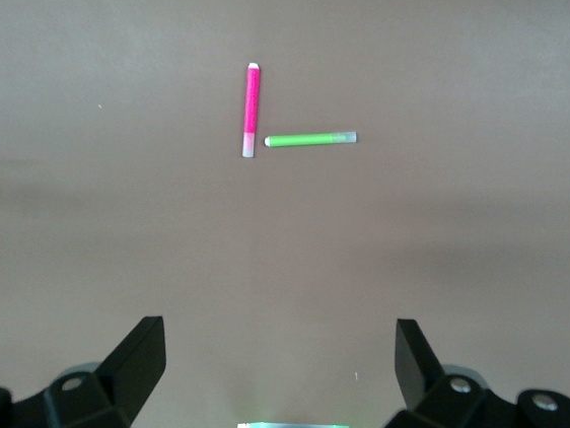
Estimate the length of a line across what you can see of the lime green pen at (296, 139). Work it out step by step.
Real span: about 13.5 cm
Edge pixels: (264, 141), (356, 137)
Span in pixels = sqrt((356 - 264)^2 + (141 - 137)^2) = 92 px
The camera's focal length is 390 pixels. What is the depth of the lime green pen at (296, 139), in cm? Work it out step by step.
Depth = focal length * real span / span in pixels = 390 * 13.5 / 92 = 57.2 cm
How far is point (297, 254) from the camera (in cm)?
61.4
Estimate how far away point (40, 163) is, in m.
0.582
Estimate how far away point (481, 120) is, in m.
0.575
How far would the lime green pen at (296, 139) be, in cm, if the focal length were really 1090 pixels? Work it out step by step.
Depth = focal length * real span / span in pixels = 1090 * 13.5 / 92 = 159.9 cm
